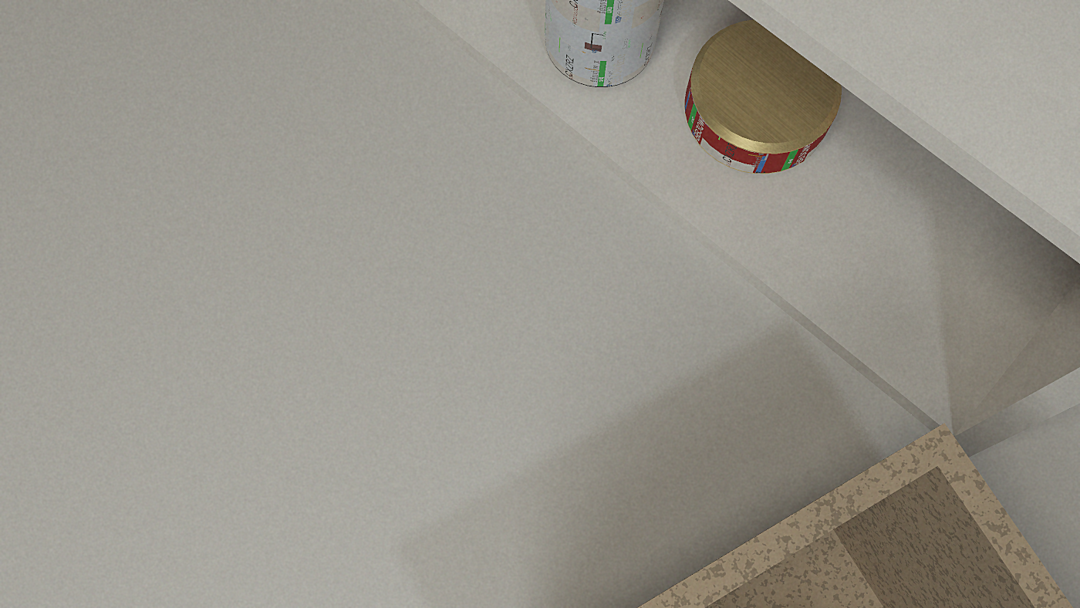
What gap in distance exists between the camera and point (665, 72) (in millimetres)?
661

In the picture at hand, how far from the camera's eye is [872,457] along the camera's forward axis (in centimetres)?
60.4

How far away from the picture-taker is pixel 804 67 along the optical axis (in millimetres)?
624

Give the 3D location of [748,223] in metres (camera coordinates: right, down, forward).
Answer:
(0.119, -0.046, 0.631)

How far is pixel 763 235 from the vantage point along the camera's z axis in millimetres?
629

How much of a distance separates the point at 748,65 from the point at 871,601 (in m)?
0.298

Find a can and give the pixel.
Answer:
(758,100)

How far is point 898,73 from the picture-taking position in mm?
416

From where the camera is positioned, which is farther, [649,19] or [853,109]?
[853,109]

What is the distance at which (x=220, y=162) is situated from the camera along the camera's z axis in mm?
656

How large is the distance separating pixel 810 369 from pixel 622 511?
0.437 feet

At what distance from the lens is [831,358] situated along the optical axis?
62.1 centimetres

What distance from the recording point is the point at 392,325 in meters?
0.625

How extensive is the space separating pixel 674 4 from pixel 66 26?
374mm

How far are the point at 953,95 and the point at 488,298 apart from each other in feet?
0.964

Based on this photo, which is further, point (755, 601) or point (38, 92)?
point (38, 92)

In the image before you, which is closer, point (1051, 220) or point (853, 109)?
point (1051, 220)

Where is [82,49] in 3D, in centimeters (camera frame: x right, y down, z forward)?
(-28.0, -15.5, 67.8)
